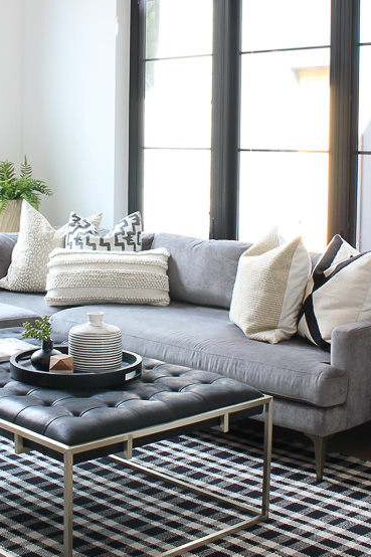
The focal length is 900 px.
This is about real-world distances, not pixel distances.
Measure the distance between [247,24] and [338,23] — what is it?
2.34 feet

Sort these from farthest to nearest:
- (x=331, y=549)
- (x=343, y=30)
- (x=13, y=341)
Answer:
(x=343, y=30) > (x=13, y=341) > (x=331, y=549)

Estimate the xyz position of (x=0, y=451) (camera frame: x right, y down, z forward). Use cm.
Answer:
(-76, 70, 375)

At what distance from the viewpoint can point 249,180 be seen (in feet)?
17.4

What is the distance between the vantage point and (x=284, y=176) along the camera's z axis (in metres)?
5.10

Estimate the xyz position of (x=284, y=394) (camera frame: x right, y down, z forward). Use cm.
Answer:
(38, 44, 354)

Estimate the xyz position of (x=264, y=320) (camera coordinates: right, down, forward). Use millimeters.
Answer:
(342, 177, 3945)

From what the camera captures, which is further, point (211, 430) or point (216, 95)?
point (216, 95)

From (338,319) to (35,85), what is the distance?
347 cm

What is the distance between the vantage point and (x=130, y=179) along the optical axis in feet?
19.5

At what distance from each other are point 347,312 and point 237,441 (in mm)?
769

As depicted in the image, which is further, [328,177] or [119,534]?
[328,177]

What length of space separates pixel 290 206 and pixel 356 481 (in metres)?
1.95

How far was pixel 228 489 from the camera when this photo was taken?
342 centimetres

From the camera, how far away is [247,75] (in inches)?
206

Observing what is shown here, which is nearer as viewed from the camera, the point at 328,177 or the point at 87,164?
the point at 328,177

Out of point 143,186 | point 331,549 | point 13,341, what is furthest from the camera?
point 143,186

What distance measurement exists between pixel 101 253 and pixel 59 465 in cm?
153

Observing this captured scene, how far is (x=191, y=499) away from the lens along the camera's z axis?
3318mm

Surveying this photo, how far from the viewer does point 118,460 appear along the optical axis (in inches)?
145

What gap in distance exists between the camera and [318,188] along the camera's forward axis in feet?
16.2

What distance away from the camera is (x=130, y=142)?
19.3 feet

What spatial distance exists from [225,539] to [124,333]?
4.73ft
